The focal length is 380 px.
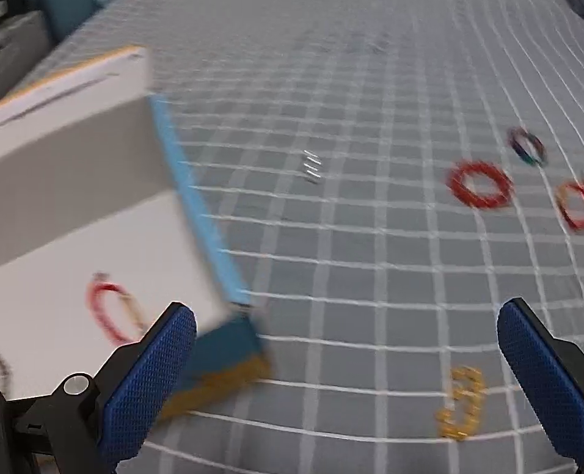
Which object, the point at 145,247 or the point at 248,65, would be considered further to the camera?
the point at 248,65

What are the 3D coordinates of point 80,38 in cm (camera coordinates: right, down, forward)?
(-57.5, -49.1, 77.1)

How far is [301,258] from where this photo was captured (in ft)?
1.072

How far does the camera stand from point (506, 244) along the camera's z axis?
312 mm

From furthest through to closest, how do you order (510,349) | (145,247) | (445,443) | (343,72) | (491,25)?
(491,25)
(343,72)
(145,247)
(445,443)
(510,349)

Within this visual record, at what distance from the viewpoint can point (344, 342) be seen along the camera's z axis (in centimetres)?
27.7

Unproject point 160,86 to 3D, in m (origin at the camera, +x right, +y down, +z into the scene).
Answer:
(-0.228, -0.245, 0.570)

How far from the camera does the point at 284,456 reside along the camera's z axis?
224 mm

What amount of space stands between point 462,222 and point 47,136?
1.298ft

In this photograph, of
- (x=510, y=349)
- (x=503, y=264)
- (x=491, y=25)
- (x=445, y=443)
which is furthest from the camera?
(x=491, y=25)

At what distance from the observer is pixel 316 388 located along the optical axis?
10.07 inches

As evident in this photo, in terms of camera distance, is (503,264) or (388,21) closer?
(503,264)

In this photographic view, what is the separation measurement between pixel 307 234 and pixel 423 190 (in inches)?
5.13

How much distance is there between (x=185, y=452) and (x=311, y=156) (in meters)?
0.322

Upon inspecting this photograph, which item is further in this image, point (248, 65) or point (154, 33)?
point (154, 33)

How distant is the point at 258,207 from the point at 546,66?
0.653m

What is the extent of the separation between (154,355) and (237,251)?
251mm

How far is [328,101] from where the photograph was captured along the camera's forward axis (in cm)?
49.5

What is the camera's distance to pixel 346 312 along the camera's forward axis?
292mm

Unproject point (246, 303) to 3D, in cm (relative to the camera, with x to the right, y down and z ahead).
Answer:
(-2.3, 3.3, 18.2)

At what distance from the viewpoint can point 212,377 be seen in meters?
0.225

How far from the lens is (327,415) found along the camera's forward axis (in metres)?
0.242

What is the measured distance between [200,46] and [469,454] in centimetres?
76.7
